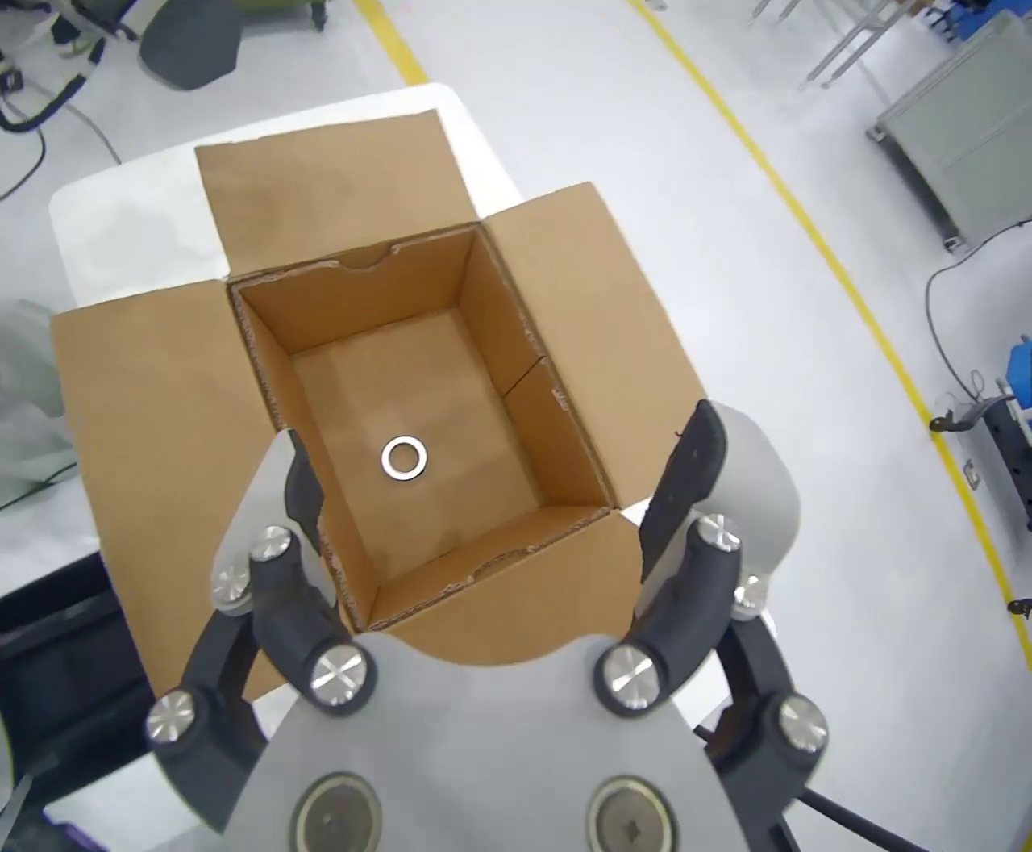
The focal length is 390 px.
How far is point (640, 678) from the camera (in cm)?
5.4
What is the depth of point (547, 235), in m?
0.369
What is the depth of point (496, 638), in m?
0.278
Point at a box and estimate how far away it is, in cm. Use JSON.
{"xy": [518, 341], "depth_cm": 39.7}
